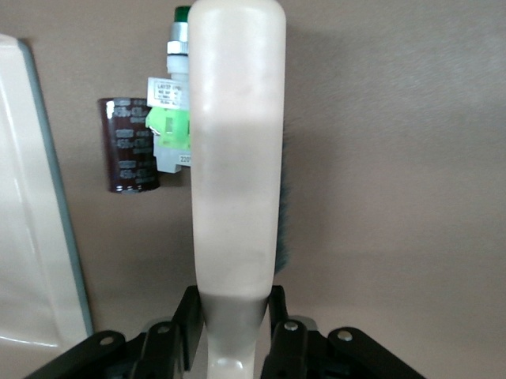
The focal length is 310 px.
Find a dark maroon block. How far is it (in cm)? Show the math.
Position in the image: (130, 145)
Endpoints: (123, 97), (134, 192)
Size in the image = √((134 - 123)² + (192 - 97)²) = 96 px
Physical size ≈ 5.0 cm
Distance = focal length · physical size / size in the image = 310 · 5.0 / 96 = 16.1 cm
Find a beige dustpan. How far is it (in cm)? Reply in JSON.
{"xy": [32, 238], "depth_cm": 20.8}
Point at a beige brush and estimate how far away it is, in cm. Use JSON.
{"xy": [238, 158], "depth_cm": 11.8}
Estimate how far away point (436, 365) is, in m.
0.19
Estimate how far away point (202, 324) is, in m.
0.15
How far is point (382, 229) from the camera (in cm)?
17.6
